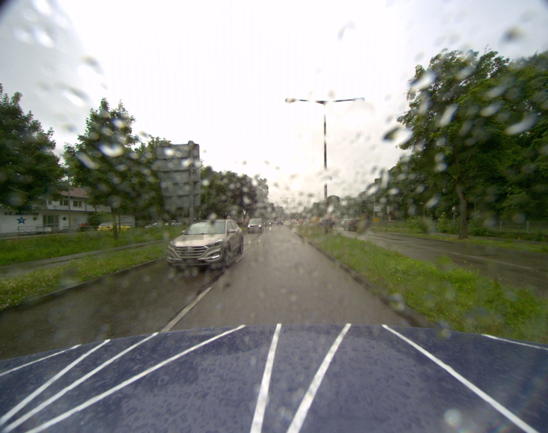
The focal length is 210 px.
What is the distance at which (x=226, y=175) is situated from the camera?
53.1m

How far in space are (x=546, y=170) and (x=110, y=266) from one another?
39595 millimetres

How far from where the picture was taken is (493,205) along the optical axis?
2493cm

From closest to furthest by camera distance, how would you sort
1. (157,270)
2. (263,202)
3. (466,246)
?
(157,270)
(466,246)
(263,202)

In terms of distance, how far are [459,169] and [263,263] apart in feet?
49.1

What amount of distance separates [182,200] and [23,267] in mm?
7756

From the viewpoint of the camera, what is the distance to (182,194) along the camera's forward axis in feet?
47.3

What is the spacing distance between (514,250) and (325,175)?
34.4ft

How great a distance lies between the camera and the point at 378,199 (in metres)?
60.7

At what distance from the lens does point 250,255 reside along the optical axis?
9.65 m

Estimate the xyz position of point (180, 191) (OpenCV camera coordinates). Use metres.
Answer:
(-6.44, -1.71, 14.45)

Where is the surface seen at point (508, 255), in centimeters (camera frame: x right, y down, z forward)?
(1168, 195, 987)

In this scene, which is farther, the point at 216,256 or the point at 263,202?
the point at 263,202

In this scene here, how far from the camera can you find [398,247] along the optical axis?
1161cm

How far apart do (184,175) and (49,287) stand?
34.2 feet

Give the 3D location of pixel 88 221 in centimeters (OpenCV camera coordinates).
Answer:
(-2921, 83, 3326)

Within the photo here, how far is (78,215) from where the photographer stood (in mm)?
31769

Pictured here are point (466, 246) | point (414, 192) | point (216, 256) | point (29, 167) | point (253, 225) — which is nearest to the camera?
point (216, 256)

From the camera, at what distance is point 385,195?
179 feet

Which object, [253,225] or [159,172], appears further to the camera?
[253,225]

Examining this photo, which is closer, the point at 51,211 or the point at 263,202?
the point at 51,211

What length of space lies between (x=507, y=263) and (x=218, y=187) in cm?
3146

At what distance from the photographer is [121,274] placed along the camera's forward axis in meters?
6.57
